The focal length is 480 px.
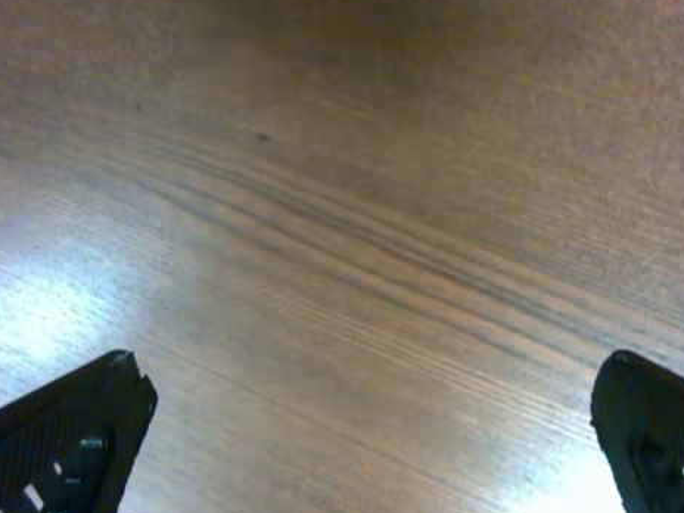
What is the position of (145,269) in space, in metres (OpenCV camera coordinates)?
(-0.099, 0.006, 0.248)

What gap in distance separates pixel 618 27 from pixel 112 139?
0.764 feet

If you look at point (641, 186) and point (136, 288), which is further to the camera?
point (136, 288)

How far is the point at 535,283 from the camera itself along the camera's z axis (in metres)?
0.19

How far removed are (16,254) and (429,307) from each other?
229mm

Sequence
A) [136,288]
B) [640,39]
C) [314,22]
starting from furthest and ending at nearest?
[136,288] > [314,22] > [640,39]

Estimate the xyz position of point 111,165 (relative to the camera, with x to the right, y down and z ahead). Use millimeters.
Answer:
(-117, -46, 248)

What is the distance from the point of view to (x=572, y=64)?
0.588ft

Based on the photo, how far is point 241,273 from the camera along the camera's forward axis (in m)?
0.23

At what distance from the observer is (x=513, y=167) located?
0.19 m

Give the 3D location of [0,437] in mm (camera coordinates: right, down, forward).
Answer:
(-46, 25, 67)

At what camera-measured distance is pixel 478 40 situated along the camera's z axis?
0.619 ft

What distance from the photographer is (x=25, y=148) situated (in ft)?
0.87

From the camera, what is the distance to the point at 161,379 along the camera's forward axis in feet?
0.83

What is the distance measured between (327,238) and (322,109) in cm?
5.7

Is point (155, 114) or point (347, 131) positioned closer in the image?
point (347, 131)

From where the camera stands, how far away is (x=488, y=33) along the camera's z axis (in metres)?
0.19

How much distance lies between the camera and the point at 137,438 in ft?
0.32

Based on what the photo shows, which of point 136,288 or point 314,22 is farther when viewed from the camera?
point 136,288

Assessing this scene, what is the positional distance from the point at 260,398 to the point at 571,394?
14.2 cm

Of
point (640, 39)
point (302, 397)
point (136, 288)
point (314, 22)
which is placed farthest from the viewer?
point (136, 288)

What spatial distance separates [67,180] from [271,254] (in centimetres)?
12.2

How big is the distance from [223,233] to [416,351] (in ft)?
0.35
